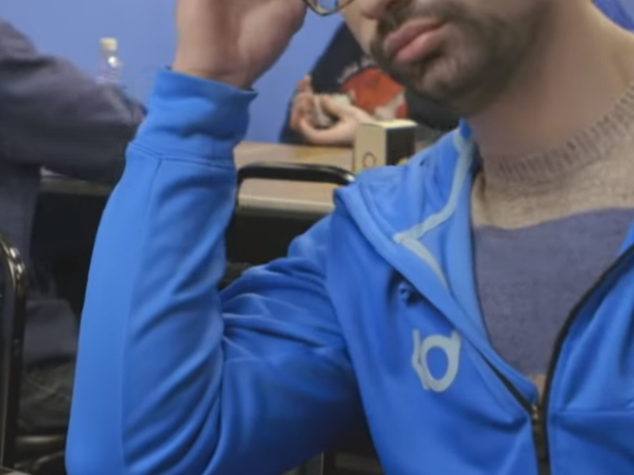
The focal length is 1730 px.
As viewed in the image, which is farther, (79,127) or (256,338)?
(79,127)

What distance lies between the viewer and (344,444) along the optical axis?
1994 millimetres

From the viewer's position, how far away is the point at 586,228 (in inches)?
61.2

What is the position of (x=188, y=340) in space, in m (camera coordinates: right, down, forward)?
(-0.12, 0.10, 1.63)

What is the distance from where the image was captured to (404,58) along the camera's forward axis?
1.57 metres

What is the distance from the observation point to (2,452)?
89.4 inches

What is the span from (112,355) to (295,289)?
0.22 m

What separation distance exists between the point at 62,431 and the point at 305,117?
1847mm

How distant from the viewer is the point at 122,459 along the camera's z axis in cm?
156

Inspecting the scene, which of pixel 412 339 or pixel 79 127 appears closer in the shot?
pixel 412 339

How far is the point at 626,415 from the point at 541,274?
0.17 meters

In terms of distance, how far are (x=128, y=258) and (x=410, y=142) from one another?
221cm

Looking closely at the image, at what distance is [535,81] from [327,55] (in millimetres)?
3478

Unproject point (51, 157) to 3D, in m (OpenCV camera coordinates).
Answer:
(-0.54, -0.16, 3.46)

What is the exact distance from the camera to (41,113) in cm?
343

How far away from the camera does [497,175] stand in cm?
164

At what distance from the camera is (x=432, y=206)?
1663 mm

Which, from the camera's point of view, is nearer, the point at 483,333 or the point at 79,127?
the point at 483,333

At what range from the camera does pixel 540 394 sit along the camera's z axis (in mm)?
1507

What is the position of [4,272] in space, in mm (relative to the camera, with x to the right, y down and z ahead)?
(-442, 50, 2425)

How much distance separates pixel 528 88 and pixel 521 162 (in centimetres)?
7
